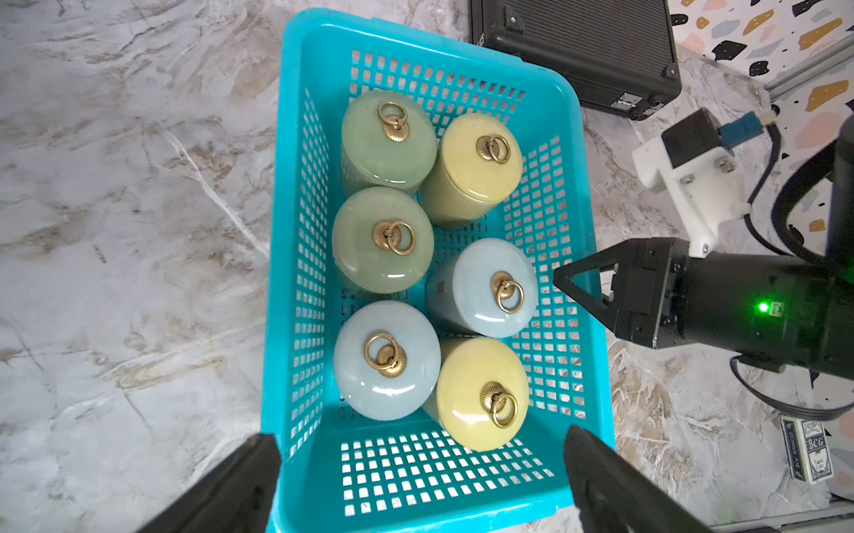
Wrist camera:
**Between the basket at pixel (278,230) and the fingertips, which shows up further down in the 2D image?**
the fingertips

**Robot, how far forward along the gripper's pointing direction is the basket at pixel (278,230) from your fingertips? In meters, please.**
0.117

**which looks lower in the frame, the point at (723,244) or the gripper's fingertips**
the gripper's fingertips

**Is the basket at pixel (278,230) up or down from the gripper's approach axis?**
up

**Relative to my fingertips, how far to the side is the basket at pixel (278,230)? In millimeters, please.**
90 left

